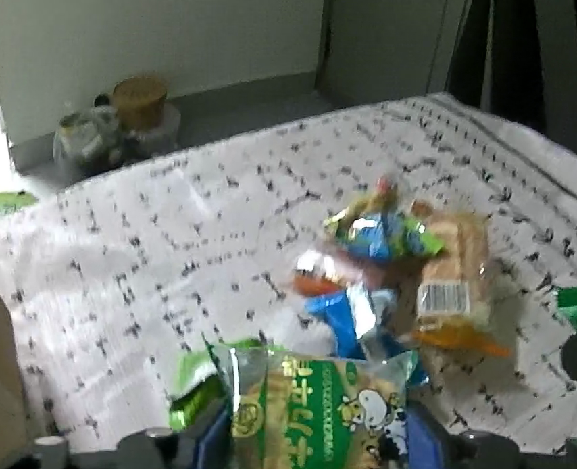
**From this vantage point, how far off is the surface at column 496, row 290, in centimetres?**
28.0 cm.

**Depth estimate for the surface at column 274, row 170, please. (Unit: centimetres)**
35.9 cm.

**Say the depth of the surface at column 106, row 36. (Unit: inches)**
44.1 in.

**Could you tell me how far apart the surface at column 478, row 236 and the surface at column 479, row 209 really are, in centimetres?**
7.7 cm.

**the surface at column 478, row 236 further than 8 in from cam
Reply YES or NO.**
YES.

